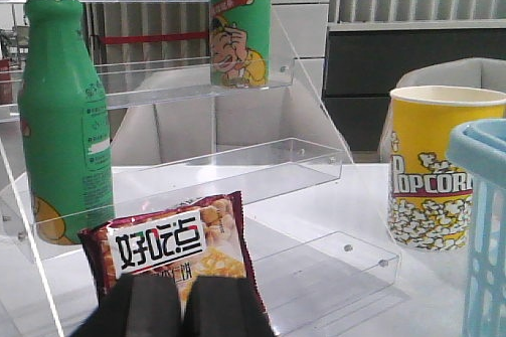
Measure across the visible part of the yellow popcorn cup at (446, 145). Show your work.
Real span ≈ 19.5 cm
Endpoints: (445, 250), (448, 87)
Span in pixels = √((448 − 445)² + (250 − 87)²) = 163 px
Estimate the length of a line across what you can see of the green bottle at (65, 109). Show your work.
Real span ≈ 6.2 cm
Endpoints: (20, 115), (105, 105)
Span in pixels = √((105 − 20)² + (115 − 105)²) = 86 px
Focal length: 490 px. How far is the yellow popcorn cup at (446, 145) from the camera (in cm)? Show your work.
Depth = focal length × real span / span in pixels = 490 × 19.5 / 163 = 58.6 cm
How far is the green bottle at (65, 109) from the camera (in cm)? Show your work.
Depth = focal length × real span / span in pixels = 490 × 6.2 / 86 = 35.3 cm
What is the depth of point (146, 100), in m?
0.466
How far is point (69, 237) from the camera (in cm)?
37.8
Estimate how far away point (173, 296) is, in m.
0.105
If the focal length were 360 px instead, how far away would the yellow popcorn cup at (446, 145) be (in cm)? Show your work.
Depth = focal length × real span / span in pixels = 360 × 19.5 / 163 = 43.1 cm
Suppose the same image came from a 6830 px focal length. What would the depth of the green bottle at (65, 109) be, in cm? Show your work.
Depth = focal length × real span / span in pixels = 6830 × 6.2 / 86 = 492.4 cm
